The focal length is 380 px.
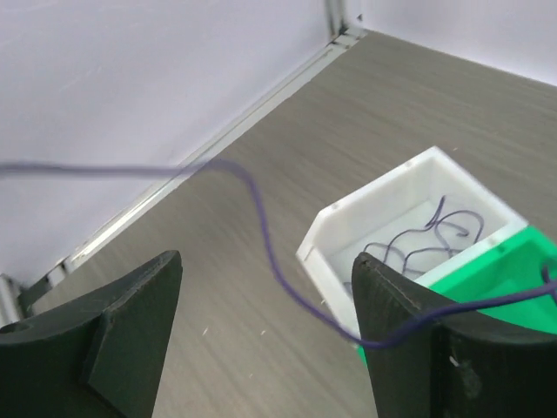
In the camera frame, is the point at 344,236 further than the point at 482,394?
Yes

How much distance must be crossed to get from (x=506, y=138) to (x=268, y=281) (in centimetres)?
34.5

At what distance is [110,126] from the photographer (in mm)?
555

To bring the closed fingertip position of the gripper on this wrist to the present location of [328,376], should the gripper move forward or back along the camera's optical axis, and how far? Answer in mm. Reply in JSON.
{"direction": "forward", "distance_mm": 219}

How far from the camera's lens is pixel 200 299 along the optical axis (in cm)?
45.3

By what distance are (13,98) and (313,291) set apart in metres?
0.432

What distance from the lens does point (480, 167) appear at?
457 millimetres

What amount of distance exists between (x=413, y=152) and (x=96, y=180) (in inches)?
18.65

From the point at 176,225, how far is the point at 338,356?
285 mm

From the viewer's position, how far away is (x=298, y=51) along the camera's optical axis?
71.9cm

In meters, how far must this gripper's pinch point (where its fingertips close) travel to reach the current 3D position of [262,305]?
0.294

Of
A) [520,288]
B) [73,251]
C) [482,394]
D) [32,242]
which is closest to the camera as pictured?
[482,394]

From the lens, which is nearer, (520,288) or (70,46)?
(520,288)

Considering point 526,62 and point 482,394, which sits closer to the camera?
point 482,394

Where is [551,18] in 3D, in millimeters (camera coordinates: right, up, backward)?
(333, 232, -464)

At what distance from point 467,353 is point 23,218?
626 mm

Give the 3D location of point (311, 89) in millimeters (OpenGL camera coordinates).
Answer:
(54, 197, -624)

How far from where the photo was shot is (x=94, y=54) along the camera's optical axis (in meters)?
0.488

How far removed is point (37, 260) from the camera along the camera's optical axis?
58.6 centimetres

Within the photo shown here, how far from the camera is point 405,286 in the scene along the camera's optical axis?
103 mm

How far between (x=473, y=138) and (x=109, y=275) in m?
0.516

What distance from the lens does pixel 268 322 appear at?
415 mm

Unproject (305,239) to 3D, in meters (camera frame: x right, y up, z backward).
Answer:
(0.028, -0.033, -0.406)

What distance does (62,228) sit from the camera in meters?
0.589

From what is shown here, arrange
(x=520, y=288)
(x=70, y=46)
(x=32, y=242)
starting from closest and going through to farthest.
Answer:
(x=520, y=288), (x=70, y=46), (x=32, y=242)

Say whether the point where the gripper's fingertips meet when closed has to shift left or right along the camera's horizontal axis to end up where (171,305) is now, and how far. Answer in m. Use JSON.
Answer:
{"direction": "left", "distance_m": 0.033}

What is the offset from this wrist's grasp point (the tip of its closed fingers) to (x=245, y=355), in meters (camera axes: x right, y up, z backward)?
(-0.029, -0.137, -0.251)
